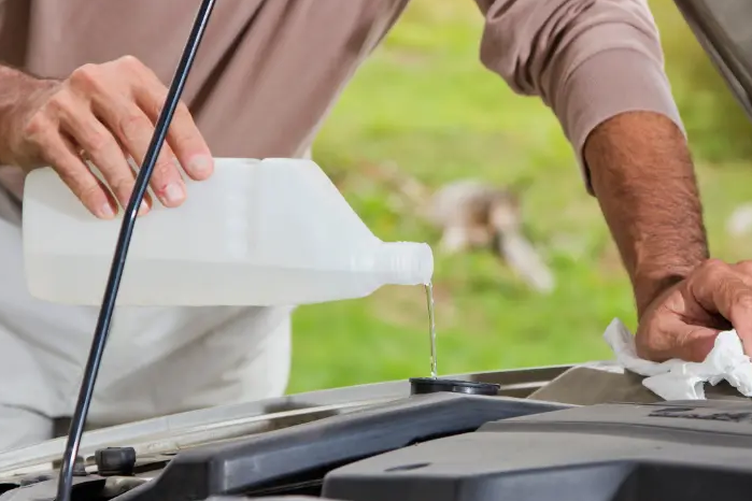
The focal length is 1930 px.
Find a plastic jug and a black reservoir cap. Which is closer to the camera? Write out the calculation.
Plastic jug: at (216, 242), depth ≈ 144.1 cm
Black reservoir cap: at (451, 386), depth ≈ 130.1 cm
Depths: 130.1 < 144.1
Closer to the camera: black reservoir cap
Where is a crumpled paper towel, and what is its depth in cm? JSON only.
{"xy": [731, 368], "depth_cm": 140.7}
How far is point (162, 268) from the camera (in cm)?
146.8
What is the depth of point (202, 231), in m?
1.437
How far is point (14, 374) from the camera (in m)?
1.859
